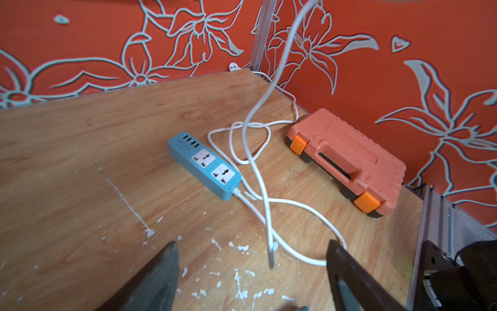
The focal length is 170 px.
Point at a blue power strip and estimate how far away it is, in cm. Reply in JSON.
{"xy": [206, 165], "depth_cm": 32.7}
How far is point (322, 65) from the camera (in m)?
0.60
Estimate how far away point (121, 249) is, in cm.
24.1
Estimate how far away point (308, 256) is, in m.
0.30
